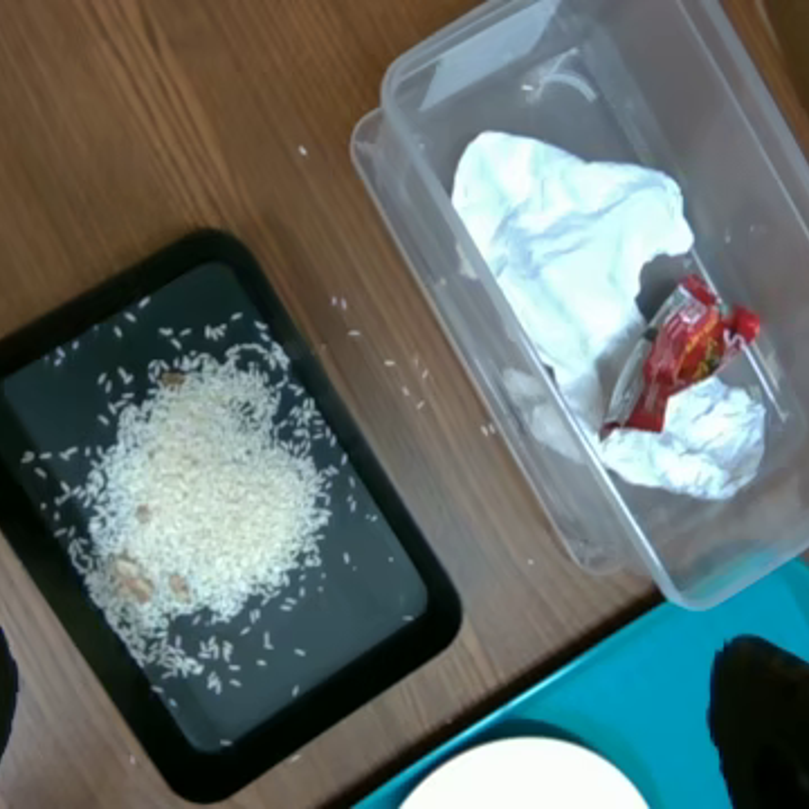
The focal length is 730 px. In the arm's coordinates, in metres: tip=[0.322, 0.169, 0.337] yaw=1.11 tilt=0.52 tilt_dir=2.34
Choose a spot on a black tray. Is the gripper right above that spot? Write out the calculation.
Black tray: pixel (371, 621)
Where the gripper would land: (254, 484)
Error right in the image ≈ 0.072 m
Error up in the image ≈ -0.082 m
Image right, in the arm's axes = (cos(yaw), sin(yaw)) = (cos(1.11), sin(1.11)) = (0.445, 0.896)
Image up, in the arm's axes = (-sin(yaw), cos(yaw)) = (-0.896, 0.445)
Move = error right × image right + error up × image up = 0.072 × (0.445, 0.896) + (-0.082) × (-0.896, 0.445) = (0.106, 0.028) m
Goal = tip + move = (0.322, 0.169) + (0.106, 0.028) = (0.428, 0.197) m
Distance to move = √(0.106² + 0.028²) = 0.110 m
Lined up (within 0.02 m)? 0.110 ≥ 0.02, so no
